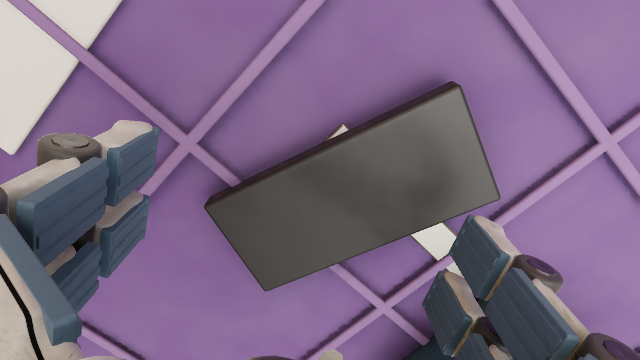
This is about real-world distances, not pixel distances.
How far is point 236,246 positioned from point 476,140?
0.409 ft

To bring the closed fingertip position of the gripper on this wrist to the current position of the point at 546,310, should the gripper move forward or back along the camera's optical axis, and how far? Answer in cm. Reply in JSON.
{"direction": "back", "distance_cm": 5.0}

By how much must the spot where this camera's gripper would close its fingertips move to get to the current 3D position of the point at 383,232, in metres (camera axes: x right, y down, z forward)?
(0.037, 0.008, 0.034)

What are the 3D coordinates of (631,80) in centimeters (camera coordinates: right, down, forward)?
(14.0, -4.5, 16.7)

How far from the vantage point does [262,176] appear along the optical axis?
17.5 cm

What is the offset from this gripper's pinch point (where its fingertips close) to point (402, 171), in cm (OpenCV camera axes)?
(4.3, -2.2, 2.0)

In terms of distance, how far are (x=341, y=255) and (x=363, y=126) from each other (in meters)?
0.067

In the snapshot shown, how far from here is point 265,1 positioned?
156mm

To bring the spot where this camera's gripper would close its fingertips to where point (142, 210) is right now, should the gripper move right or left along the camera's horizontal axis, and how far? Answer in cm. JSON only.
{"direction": "left", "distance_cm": 5.9}

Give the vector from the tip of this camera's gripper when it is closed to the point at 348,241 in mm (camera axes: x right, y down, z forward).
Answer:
(20, 13, 37)

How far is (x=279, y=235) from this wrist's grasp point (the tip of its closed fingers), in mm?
41

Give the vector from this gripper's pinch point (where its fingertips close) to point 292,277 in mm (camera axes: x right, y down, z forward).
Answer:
(-8, 34, 48)

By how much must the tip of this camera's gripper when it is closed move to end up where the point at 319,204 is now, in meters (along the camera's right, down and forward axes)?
(0.006, -0.006, 0.029)

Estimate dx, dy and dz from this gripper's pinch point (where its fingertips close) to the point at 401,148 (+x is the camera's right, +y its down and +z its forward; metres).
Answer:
(0.042, -0.032, 0.015)

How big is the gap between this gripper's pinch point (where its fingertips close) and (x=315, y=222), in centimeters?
3.3

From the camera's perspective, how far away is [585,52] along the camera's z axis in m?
0.163

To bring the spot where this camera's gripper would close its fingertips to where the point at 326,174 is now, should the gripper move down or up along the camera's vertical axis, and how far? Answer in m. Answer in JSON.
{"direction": "up", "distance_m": 0.020}

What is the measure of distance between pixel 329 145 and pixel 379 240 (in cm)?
5.5

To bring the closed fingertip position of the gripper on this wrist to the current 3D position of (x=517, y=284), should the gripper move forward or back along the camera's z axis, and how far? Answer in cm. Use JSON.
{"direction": "back", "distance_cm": 3.8}

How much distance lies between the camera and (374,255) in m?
0.205
